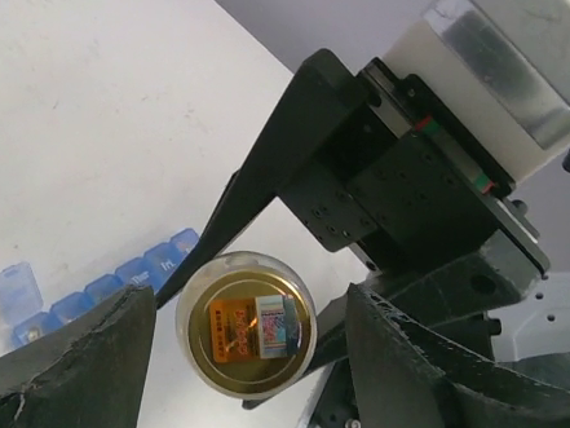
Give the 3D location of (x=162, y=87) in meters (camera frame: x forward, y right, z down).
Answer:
(0.524, -0.128, -0.132)

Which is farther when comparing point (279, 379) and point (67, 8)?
point (67, 8)

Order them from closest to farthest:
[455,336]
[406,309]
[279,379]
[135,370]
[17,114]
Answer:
[135,370]
[279,379]
[406,309]
[455,336]
[17,114]

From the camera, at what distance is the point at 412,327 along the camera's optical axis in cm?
10.7

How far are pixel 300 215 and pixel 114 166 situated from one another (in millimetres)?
267

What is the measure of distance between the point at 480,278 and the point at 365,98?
0.218ft

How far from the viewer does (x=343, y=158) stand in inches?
7.88

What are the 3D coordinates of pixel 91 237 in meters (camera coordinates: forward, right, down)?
(0.407, -0.160, 0.019)

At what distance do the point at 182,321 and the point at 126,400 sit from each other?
0.040m

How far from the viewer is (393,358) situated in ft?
0.302

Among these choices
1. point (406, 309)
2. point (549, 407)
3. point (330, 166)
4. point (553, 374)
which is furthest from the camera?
point (553, 374)

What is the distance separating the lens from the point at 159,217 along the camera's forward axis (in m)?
0.452

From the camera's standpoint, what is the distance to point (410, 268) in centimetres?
18.5

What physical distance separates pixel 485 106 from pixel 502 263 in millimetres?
47

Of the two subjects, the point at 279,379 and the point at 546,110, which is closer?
the point at 546,110

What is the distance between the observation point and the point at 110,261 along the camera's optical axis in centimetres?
40.7

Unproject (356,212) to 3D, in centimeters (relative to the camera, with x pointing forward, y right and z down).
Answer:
(20.8, 2.8, 0.0)

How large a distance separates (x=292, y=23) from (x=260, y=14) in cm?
4.5

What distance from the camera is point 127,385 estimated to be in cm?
11.1

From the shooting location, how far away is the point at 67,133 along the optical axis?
43.9 centimetres

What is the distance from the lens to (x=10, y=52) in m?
0.444

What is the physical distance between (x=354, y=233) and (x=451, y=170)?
0.218 feet

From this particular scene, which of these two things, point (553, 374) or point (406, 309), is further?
point (553, 374)
